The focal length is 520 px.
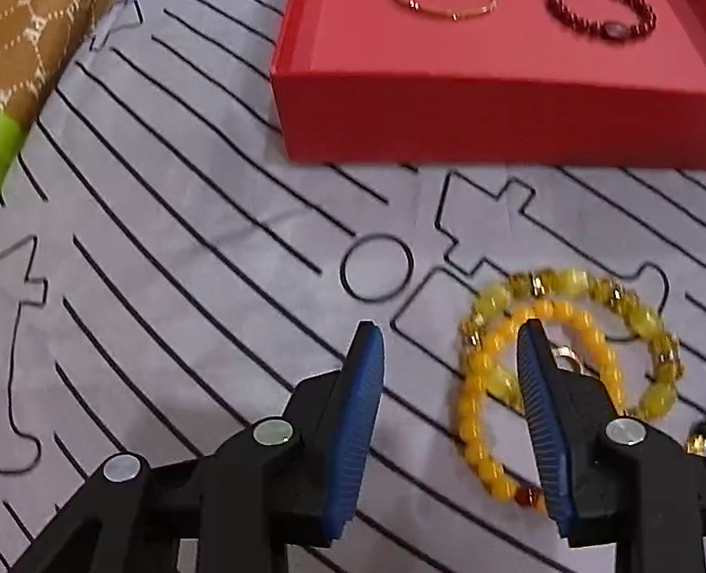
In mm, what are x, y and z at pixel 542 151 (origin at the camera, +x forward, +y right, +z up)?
(184, 73, 51)

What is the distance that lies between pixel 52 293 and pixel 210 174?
0.081m

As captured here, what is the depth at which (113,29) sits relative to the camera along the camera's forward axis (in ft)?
0.795

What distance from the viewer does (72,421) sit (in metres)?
0.162

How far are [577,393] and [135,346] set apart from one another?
145 mm

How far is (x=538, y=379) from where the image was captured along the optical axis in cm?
9.7

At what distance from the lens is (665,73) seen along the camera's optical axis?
21.4 cm

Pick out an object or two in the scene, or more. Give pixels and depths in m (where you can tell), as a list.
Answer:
- yellow bead bracelets [612,376]
- dark red bead bracelet [601,21]
- red tray [532,145]: 0.181 m

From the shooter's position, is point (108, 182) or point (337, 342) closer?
point (337, 342)

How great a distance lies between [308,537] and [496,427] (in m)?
0.099

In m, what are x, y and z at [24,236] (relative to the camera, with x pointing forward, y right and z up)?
(0.191, -0.143, 0.014)

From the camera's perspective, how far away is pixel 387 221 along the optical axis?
0.619 ft

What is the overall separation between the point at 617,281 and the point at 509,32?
141 mm

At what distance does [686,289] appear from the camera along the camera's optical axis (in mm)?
169

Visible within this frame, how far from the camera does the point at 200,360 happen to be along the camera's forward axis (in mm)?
171

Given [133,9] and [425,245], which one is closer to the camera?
[425,245]

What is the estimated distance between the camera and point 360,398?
10.0 cm

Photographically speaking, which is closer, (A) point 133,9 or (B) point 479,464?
(B) point 479,464
